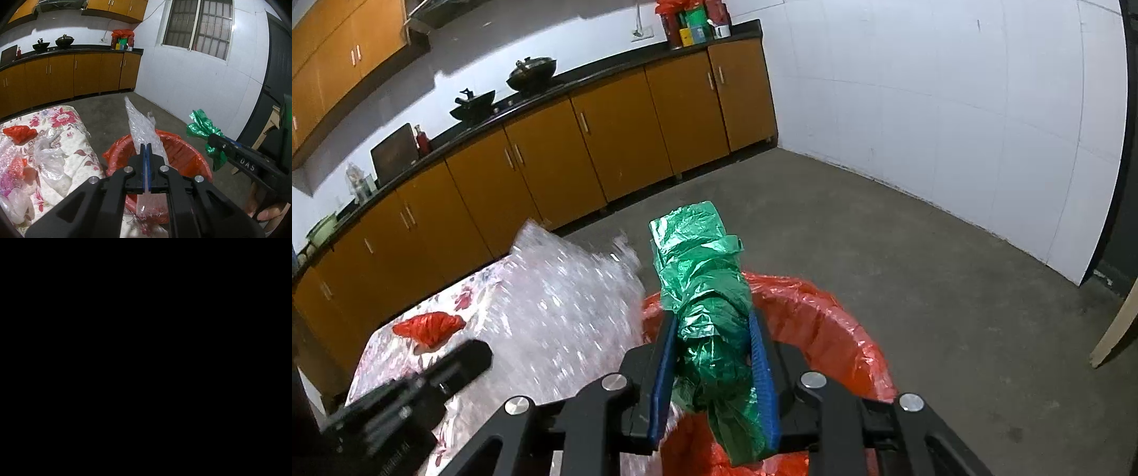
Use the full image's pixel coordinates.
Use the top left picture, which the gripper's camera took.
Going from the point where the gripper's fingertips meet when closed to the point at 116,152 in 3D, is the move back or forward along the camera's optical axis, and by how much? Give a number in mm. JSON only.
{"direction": "forward", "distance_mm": 143}

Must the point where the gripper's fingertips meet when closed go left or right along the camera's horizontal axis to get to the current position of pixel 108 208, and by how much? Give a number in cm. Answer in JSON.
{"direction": "left", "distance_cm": 1.9}

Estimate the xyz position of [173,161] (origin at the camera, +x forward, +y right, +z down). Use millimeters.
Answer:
(399, 106, 159)

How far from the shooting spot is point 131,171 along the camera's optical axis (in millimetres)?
74

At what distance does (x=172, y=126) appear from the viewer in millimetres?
1406

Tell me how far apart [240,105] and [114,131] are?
142.5 cm

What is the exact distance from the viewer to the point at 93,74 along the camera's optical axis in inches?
57.47

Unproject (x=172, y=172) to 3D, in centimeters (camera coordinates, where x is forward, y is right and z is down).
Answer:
(7.2, 1.9, 3.8)

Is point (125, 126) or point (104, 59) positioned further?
point (104, 59)

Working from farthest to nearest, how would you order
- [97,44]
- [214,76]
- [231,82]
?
1. [97,44]
2. [214,76]
3. [231,82]

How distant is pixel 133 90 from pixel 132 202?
218.8cm

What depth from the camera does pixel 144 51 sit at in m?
1.761

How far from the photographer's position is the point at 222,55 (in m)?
1.059

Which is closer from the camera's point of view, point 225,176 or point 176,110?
point 225,176

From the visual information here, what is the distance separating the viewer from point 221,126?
115.0 centimetres

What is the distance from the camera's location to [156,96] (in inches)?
72.63

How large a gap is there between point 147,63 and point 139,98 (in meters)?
0.653

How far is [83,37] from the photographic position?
1376 mm

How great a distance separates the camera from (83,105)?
141.1 cm

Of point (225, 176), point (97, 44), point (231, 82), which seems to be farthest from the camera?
point (97, 44)

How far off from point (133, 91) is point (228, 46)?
6.216 ft

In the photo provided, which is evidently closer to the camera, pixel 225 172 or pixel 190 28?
pixel 225 172

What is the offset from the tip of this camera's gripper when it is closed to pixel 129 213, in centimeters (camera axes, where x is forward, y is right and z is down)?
(2.3, -2.9, 14.0)

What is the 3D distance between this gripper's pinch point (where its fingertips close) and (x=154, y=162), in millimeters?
41

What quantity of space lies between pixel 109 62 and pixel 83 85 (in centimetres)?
53.3

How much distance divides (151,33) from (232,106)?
1709mm

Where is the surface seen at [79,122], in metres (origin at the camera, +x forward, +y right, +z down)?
(0.366, -0.246, 0.012)
